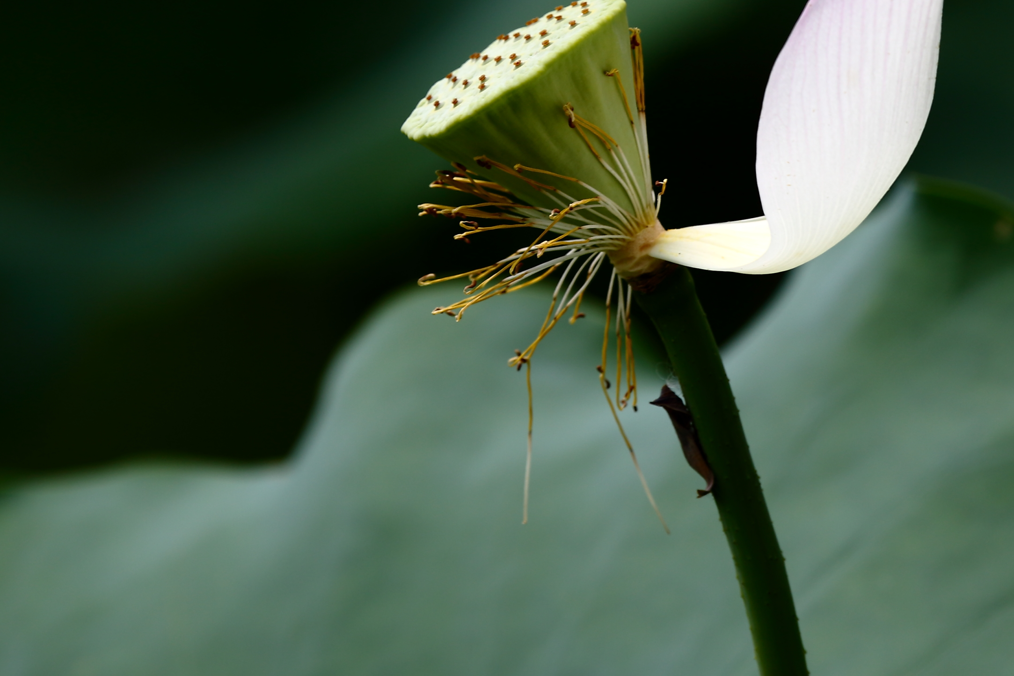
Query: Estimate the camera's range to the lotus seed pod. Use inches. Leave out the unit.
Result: 13.8
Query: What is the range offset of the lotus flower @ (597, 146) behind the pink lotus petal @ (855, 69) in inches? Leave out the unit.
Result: 2.0
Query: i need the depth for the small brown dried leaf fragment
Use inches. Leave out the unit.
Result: 13.6
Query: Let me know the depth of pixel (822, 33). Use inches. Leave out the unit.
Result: 12.2
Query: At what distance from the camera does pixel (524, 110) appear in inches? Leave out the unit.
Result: 13.7
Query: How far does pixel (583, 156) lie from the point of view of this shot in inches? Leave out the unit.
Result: 14.2
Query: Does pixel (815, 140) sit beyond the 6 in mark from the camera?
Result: Yes
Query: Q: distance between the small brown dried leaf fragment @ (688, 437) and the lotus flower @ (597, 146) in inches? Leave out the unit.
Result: 2.5
